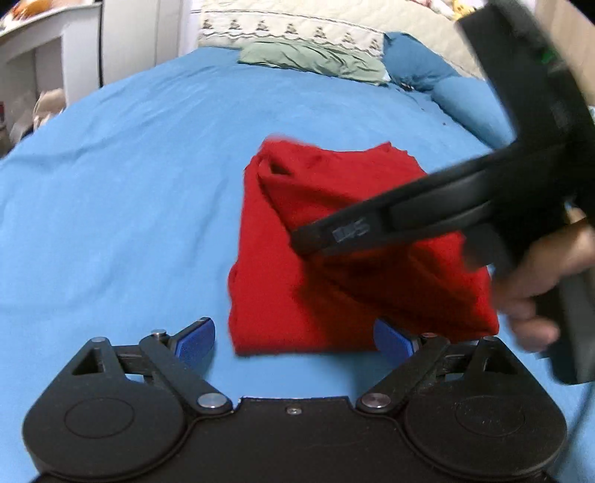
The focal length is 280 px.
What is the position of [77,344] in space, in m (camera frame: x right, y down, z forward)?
(-0.131, 0.053, 0.121)

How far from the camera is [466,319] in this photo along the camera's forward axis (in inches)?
6.00

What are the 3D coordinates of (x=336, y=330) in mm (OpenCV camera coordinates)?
(25, 43, 156)

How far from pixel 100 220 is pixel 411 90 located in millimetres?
1388

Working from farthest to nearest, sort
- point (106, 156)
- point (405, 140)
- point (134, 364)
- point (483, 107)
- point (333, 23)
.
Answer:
point (333, 23) > point (483, 107) > point (405, 140) > point (106, 156) > point (134, 364)

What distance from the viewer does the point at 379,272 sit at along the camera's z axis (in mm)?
160

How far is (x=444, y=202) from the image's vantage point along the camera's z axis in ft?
0.283

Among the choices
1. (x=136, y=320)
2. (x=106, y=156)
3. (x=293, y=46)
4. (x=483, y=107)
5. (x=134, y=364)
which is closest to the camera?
(x=134, y=364)

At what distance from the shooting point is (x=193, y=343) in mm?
111

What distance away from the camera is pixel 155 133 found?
32.5cm

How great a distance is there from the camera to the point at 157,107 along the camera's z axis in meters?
0.409

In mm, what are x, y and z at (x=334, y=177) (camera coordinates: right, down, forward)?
(35, -70, 232)

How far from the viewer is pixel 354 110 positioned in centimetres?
55.6

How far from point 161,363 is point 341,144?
38.3 centimetres

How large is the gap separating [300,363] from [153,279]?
11.0 cm

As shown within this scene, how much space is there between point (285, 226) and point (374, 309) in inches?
3.62

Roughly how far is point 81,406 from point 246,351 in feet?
0.339

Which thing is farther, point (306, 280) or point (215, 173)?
point (215, 173)

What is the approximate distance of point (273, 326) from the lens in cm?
15.3

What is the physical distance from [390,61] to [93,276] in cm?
153.2

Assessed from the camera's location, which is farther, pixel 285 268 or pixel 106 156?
pixel 106 156

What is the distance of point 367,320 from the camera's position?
0.158 meters
